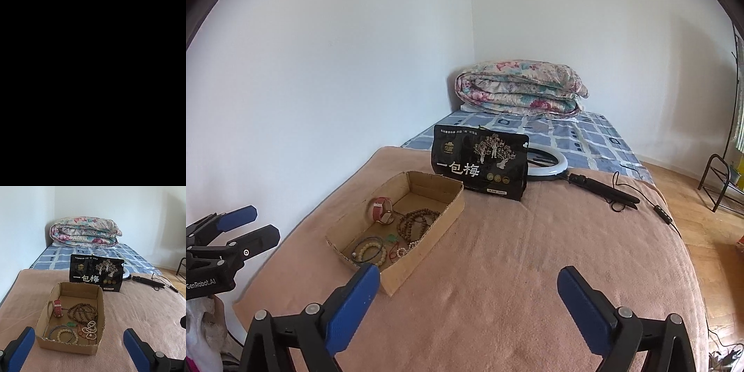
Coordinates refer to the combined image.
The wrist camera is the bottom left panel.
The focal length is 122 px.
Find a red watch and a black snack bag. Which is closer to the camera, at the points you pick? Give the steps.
Red watch: pixel (58, 308), depth ≈ 36.9 cm
Black snack bag: pixel (96, 274), depth ≈ 52.1 cm
Compare the depths: 36.9 < 52.1
Closer: red watch
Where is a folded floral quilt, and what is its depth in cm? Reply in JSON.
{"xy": [85, 232], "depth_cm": 111.2}
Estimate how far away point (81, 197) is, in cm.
122.9
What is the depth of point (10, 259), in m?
0.52
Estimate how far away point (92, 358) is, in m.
0.29
